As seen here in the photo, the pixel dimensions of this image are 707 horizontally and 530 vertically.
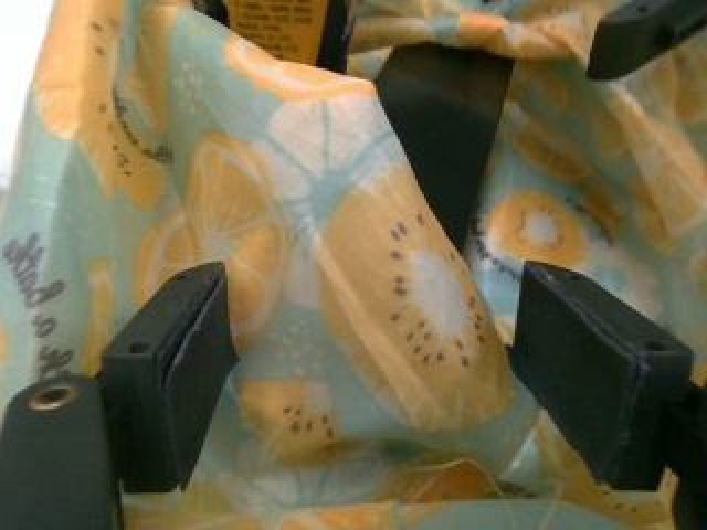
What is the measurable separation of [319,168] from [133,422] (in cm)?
5.4

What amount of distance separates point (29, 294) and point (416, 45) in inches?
6.74

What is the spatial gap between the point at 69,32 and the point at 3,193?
3.52 inches

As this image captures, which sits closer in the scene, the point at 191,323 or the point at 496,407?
the point at 191,323

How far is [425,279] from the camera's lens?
91 millimetres

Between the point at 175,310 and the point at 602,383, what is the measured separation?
2.59 inches

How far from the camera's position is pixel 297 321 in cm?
9.5

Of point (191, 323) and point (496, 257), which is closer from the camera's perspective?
point (191, 323)

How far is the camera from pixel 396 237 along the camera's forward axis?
9.0cm

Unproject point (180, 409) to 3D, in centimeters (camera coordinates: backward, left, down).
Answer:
(-6.7, 2.5, 2.1)

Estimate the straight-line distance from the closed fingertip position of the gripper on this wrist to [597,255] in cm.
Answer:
14.4

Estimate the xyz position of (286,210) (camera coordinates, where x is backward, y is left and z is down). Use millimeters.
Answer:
(-91, 13, -10)

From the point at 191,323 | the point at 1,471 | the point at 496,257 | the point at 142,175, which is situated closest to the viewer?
the point at 1,471

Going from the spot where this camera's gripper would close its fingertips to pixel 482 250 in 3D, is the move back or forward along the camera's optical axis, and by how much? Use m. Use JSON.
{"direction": "forward", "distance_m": 0.092}

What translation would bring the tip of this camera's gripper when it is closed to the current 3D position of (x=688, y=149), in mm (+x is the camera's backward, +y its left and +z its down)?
(-66, -118, -50)

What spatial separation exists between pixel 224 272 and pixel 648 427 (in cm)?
7.3

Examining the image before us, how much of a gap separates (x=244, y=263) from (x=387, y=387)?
37 mm

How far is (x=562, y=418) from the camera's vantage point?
82 millimetres

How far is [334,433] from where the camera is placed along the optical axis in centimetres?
9.7

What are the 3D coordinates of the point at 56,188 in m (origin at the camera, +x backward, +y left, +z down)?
(-0.074, 0.048, -0.012)

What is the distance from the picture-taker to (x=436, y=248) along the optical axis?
9.3 cm

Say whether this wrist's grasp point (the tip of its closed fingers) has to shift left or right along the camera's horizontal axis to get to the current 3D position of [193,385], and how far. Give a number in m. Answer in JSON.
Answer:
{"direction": "left", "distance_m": 0.028}

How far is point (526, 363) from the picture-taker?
0.092 meters

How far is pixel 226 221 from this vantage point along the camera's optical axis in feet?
0.324

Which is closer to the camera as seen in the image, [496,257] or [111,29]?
[111,29]

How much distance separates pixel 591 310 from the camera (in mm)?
78

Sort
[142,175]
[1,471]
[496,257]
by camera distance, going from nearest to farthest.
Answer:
[1,471]
[142,175]
[496,257]
